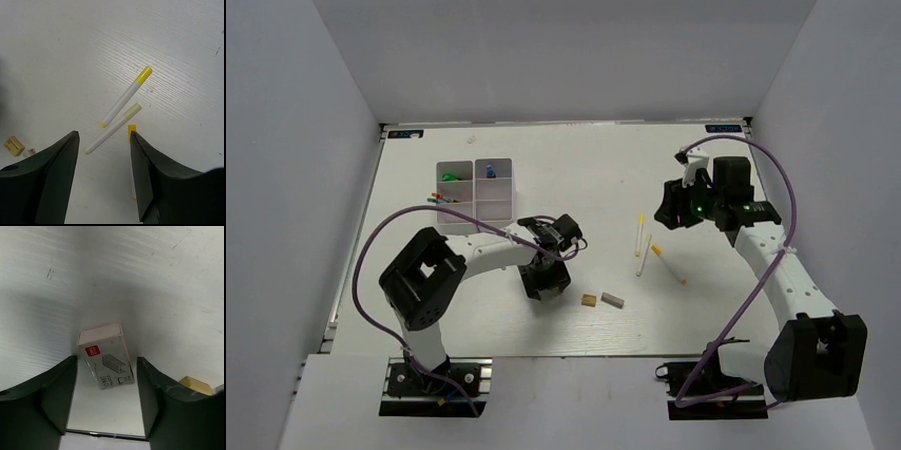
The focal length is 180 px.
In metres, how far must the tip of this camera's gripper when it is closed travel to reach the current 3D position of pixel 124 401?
0.072

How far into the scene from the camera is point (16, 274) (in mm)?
103

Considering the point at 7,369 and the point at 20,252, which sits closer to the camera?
the point at 20,252

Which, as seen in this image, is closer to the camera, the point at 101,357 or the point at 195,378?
the point at 101,357

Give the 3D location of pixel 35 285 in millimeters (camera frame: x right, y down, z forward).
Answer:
(-45, -31, 108)

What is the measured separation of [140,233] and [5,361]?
13.7 cm

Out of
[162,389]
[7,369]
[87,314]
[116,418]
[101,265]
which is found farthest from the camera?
[116,418]

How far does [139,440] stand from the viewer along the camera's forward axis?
0.267m

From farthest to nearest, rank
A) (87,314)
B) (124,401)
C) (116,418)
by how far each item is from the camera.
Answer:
1. (116,418)
2. (124,401)
3. (87,314)

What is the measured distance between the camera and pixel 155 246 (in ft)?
0.316

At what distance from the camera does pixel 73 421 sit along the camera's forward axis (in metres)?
0.225

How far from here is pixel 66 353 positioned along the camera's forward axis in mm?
146

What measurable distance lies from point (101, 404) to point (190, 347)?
0.371 feet

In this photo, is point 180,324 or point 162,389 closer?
point 162,389

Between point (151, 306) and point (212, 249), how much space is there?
0.149 feet

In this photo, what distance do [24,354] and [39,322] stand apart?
3.6 centimetres

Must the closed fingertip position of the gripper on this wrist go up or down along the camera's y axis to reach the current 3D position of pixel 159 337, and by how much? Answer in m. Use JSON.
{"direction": "up", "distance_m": 0.019}

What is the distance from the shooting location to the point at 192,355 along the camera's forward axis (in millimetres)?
153

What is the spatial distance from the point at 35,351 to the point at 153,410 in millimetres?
100

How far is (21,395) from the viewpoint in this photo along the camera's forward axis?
69mm

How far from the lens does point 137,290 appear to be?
0.112 meters

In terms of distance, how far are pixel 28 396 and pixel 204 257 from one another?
111 mm

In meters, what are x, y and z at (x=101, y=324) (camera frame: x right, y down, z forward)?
(-0.007, -0.010, 0.128)

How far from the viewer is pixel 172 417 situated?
0.060 meters

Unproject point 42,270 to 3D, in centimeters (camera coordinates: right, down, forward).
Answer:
(-3.9, -3.8, 10.2)

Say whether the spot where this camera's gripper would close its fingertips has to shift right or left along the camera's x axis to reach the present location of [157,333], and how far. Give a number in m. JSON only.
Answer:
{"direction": "right", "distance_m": 0.039}

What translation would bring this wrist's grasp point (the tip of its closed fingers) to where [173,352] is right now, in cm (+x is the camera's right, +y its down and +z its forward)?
(5.5, -0.7, 0.0)
